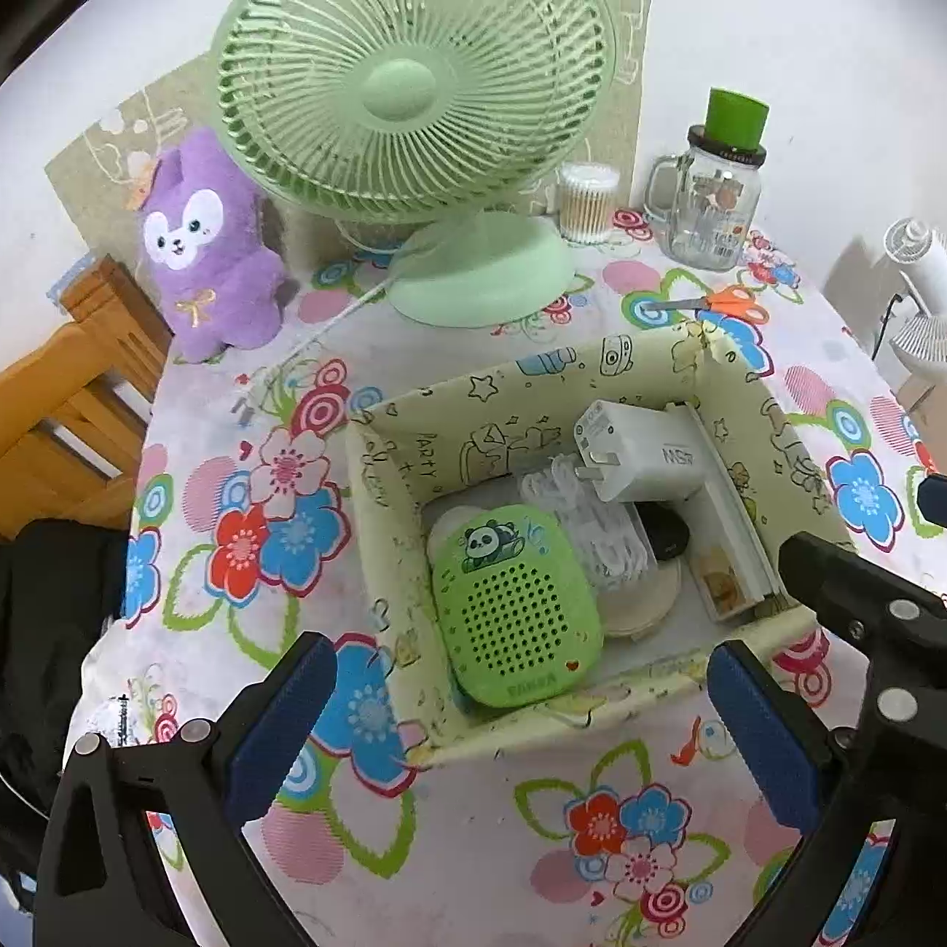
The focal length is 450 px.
<question>Looking at the picture, what's the actual width of the white charger at pixel (637, 452)?</question>
<answer>1.9 in</answer>
<question>Is the green desk fan at pixel (471, 126) farther from the camera than the purple plush rabbit at pixel (216, 274), or is it the other way around?</question>
<answer>the purple plush rabbit</answer>
<question>how far is the purple plush rabbit at pixel (216, 274) from the white charger at pixel (637, 452) in real life</question>
<answer>14.3 in</answer>
<question>What distance is the white charger at pixel (637, 452) from the camera at?</question>
<answer>7.8 in</answer>
